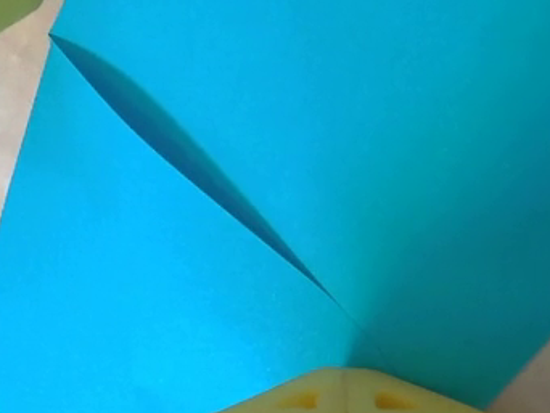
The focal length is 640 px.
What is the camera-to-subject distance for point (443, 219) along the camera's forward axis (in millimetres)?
77

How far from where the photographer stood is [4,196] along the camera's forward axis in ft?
0.450

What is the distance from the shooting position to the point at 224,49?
0.092m

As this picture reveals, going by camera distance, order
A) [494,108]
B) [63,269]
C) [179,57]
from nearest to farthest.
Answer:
[494,108] < [179,57] < [63,269]

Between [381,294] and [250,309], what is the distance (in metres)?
0.024

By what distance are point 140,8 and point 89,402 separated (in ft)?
0.263

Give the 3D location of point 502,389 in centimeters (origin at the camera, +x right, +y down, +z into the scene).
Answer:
(2.8, 2.3, 7.8)

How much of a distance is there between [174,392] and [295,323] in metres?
0.033

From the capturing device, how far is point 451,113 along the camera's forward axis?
73mm

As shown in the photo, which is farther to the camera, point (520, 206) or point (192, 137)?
point (192, 137)

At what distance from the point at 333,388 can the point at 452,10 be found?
0.050 m

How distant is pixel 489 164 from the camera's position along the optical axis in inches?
2.82

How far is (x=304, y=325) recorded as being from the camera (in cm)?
9.5

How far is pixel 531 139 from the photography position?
68 mm

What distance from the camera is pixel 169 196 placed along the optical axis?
106 mm

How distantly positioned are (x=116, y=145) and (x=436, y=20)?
0.202 ft

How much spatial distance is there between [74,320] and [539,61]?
10.2 centimetres

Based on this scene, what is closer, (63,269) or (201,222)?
(201,222)

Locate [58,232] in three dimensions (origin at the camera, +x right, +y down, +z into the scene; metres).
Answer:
(-0.041, 0.005, 0.128)

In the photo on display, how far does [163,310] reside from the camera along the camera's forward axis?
0.374 feet

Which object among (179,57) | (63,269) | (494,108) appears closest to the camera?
(494,108)

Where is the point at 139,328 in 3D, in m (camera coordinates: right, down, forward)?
(-0.024, 0.022, 0.119)
